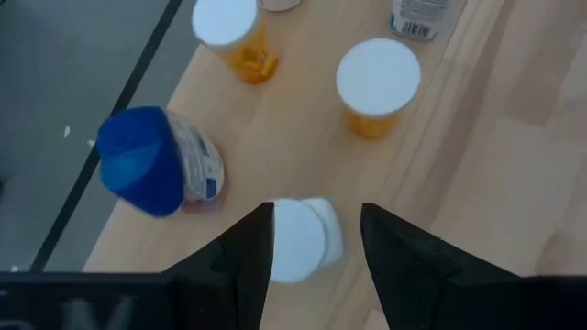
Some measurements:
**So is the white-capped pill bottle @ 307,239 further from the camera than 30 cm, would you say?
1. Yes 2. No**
2

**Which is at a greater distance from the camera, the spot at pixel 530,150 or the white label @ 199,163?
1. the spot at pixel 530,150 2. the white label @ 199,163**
1

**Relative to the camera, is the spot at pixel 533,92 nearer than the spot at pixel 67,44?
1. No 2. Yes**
2

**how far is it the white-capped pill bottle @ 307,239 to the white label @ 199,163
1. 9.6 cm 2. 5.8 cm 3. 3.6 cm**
1

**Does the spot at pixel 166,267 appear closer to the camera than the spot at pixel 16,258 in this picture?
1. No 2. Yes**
2

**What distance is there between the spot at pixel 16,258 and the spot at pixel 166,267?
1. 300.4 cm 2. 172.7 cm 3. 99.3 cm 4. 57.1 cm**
2

